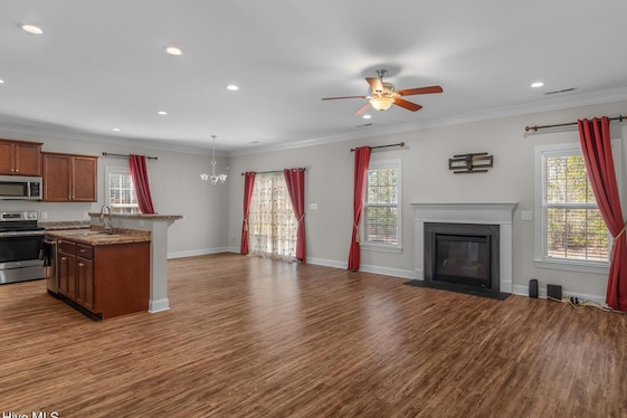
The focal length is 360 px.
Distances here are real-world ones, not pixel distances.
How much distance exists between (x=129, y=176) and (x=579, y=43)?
848cm

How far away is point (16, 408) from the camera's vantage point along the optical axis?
243cm

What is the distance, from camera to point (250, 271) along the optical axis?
24.2 ft

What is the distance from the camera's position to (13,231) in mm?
6240

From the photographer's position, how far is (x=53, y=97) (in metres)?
4.96

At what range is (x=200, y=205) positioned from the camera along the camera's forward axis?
31.9ft

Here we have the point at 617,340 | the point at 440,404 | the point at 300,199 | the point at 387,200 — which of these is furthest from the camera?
the point at 300,199

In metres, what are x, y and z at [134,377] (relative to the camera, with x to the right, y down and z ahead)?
(-1.41, 1.32, 2.87)

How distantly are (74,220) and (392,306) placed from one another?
6608mm

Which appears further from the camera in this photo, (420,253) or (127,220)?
(420,253)

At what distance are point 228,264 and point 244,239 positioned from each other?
1.60 metres

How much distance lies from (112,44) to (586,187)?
19.7 ft

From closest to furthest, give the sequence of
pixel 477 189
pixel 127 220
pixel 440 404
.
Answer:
pixel 440 404, pixel 127 220, pixel 477 189

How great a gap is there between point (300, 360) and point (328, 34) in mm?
2881

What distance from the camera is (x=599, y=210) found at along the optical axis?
4.79 m

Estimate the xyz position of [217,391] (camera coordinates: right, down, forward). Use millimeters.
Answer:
(-703, 1332, 2661)

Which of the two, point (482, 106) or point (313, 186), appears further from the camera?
point (313, 186)

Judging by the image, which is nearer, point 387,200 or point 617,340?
point 617,340

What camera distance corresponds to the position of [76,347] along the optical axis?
11.4 feet

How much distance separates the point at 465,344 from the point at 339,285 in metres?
2.76

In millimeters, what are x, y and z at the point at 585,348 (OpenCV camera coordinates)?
(2599, 1329, 3473)

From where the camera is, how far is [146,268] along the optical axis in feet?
15.0

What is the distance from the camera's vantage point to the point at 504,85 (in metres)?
4.48
